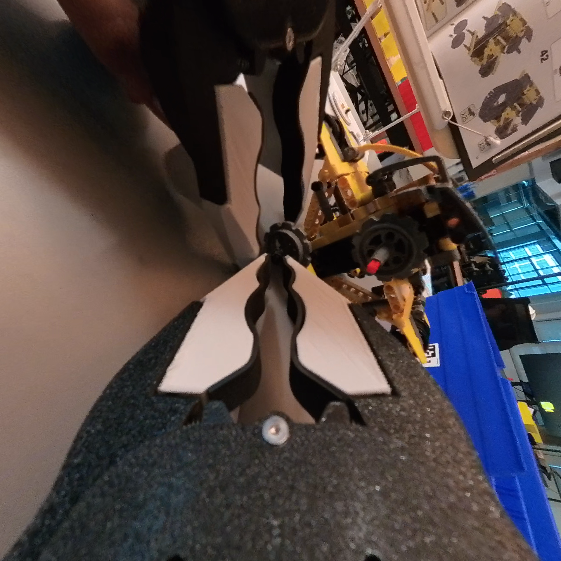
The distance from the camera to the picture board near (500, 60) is 29 cm.
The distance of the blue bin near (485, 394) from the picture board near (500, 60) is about 40 cm.
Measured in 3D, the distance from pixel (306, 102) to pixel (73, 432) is 17 cm.
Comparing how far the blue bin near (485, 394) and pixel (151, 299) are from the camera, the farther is the blue bin near (485, 394).
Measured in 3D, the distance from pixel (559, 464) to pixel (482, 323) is 713 cm.
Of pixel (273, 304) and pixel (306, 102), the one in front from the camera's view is pixel (306, 102).
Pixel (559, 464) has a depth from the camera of 433 cm.
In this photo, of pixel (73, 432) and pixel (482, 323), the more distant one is pixel (482, 323).
